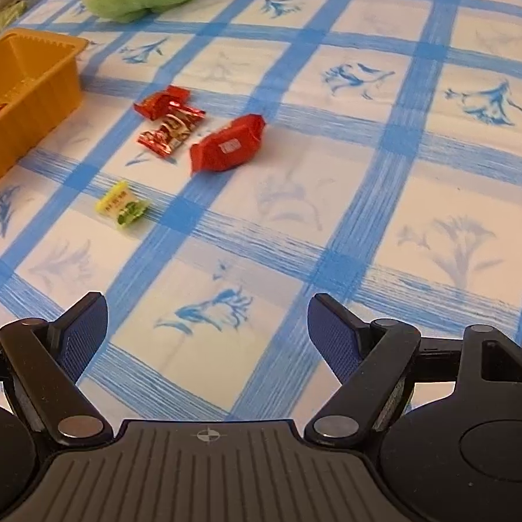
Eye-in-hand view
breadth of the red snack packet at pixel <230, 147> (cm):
3
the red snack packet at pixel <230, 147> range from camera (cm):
30
